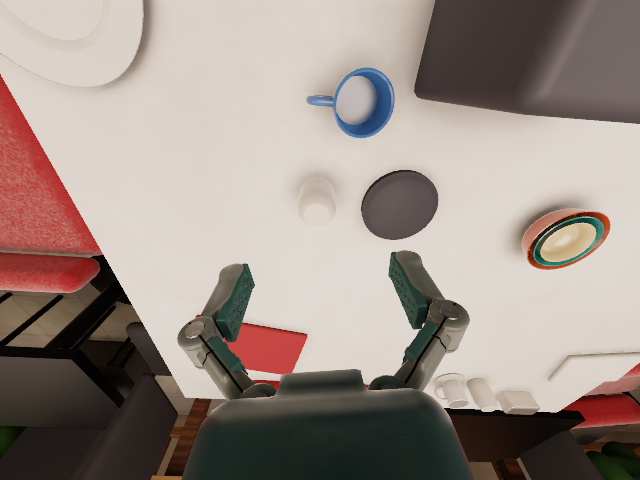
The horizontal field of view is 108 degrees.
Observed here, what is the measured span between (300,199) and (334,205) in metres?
0.055

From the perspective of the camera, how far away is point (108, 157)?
0.409m

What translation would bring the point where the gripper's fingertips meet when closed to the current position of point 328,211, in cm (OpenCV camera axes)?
(1.3, -5.8, 23.9)

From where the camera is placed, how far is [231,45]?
32.2cm

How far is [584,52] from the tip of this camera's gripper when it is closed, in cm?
20.1

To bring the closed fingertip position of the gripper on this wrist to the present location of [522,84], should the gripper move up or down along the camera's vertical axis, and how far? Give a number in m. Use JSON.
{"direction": "up", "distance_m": 0.118}

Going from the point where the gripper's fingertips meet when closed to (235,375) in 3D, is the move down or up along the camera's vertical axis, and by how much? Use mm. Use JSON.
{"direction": "down", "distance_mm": 28}

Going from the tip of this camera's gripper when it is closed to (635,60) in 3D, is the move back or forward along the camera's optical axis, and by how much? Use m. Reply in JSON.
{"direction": "forward", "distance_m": 0.020}

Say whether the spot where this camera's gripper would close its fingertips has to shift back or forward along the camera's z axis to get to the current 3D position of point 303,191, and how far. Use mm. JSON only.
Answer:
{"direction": "forward", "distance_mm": 263}

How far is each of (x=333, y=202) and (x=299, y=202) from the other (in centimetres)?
5.4

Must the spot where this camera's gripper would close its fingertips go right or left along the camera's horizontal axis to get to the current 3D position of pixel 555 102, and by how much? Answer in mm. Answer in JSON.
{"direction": "right", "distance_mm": 155}

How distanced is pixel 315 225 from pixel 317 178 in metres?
0.094

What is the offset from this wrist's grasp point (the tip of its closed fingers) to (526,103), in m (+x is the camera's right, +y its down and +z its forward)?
(0.140, -0.107, 0.038)

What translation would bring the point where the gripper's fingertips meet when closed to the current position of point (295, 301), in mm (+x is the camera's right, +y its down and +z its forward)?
(-65, 148, 493)

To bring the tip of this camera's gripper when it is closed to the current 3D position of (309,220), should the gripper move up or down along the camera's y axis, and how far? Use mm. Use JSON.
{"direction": "up", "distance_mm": 45}

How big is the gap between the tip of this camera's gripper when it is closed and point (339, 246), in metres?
0.395

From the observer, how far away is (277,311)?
0.636m

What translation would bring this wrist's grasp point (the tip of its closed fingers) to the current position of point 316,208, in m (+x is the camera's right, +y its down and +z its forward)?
(-0.005, -0.063, 0.236)

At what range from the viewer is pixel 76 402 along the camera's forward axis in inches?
41.03

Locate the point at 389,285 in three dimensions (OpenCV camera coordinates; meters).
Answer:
(0.173, 0.113, 0.577)
